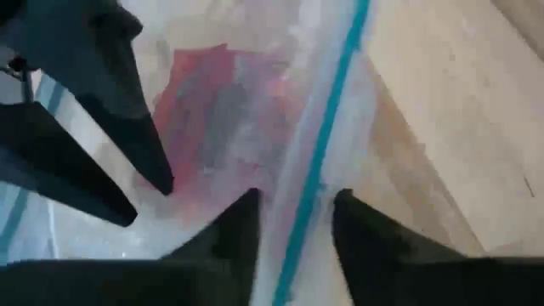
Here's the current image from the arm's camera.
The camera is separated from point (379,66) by 6.2 in.
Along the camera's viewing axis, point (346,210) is 3.3 in out.
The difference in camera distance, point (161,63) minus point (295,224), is 2.3 in.
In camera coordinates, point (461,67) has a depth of 5.6 in.
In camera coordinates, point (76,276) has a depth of 1.3 in.
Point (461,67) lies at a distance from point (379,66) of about 1.6 in.
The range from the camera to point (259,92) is 7.3 in.
